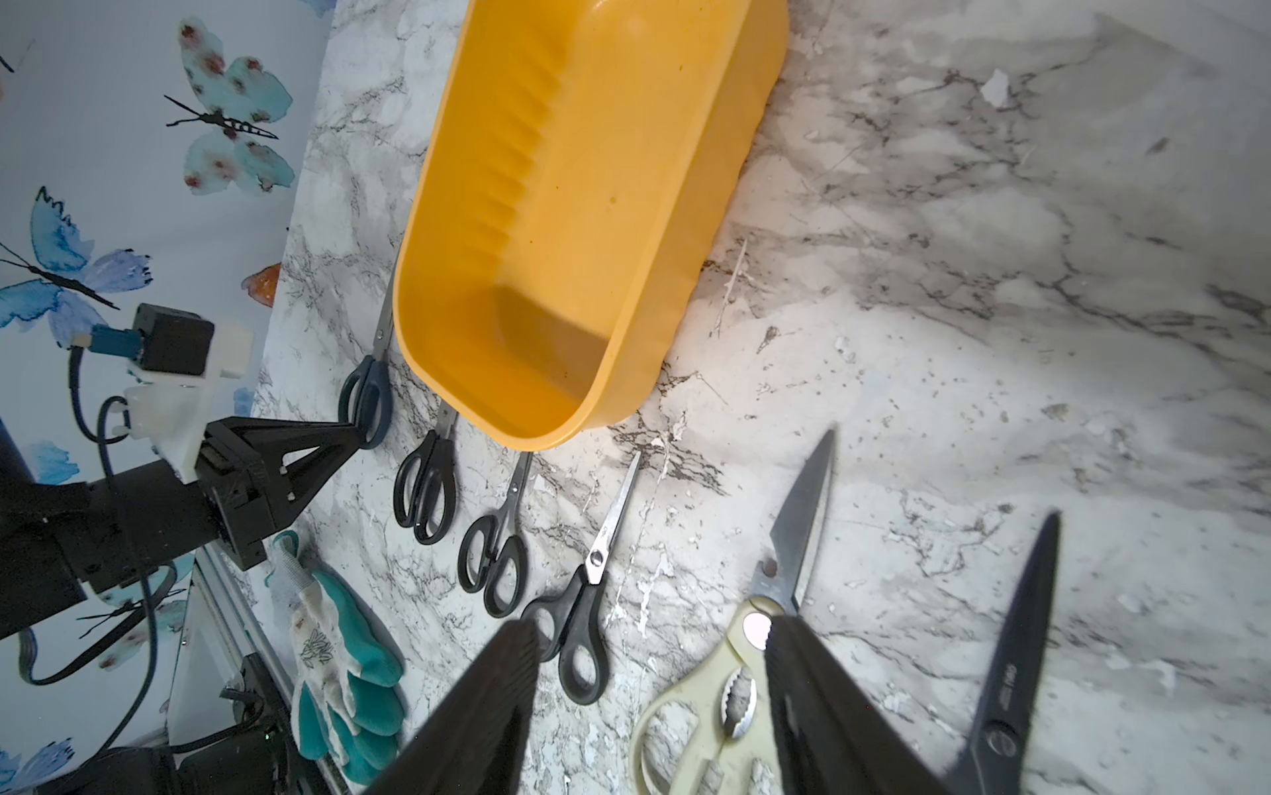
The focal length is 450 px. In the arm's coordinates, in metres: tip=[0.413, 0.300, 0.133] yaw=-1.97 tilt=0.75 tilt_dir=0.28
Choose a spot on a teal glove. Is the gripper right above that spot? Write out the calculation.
Teal glove: pixel (346, 707)
Going straight down, the gripper lands at: (775, 541)
Offset right in the picture ≈ -0.324 m
Offset up in the picture ≈ -0.150 m
Picture right, in the arm's axes = (cos(yaw), sin(yaw)) = (cos(-1.97), sin(-1.97)) = (-0.389, -0.921)
Picture up, in the arm's axes = (-sin(yaw), cos(yaw)) = (0.921, -0.389)
Move = offset right × picture right + offset up × picture up = -0.324 × (-0.389, -0.921) + (-0.150) × (0.921, -0.389) = (-0.012, 0.357) m
New position = tip + move = (0.413, 0.300) + (-0.012, 0.357) = (0.401, 0.657) m
Length of the move = √((-0.012)² + 0.357²) = 0.357 m
Lined up (within 0.02 m)? 0.357 ≥ 0.02, so no
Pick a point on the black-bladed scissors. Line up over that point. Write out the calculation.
Black-bladed scissors: pixel (571, 608)
Going straight down, the gripper lands at: (775, 541)
Offset right in the picture ≈ -0.116 m
Offset up in the picture ≈ -0.048 m
Picture right, in the arm's axes = (cos(yaw), sin(yaw)) = (cos(-1.97), sin(-1.97)) = (-0.389, -0.921)
Picture up, in the arm's axes = (-sin(yaw), cos(yaw)) = (0.921, -0.389)
Move = offset right × picture right + offset up × picture up = -0.116 × (-0.389, -0.921) + (-0.048) × (0.921, -0.389) = (0.001, 0.126) m
New position = tip + move = (0.413, 0.300) + (0.001, 0.126) = (0.414, 0.426) m
Length of the move = √(0.001² + 0.126²) = 0.126 m
Lined up before moving (within 0.02 m)? 0.126 ≥ 0.02, so no
